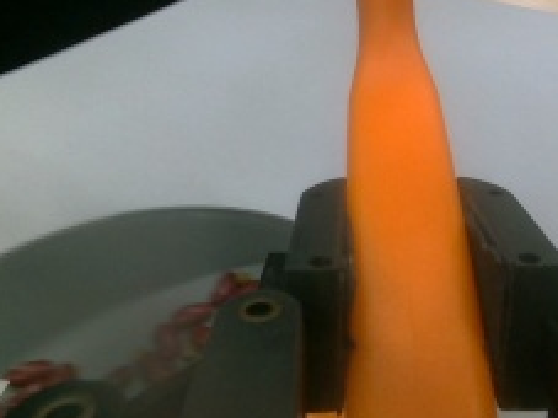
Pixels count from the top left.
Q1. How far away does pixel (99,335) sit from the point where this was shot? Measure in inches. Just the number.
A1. 8.6

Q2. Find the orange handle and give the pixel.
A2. (404,254)

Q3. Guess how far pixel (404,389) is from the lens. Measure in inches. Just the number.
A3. 3.0

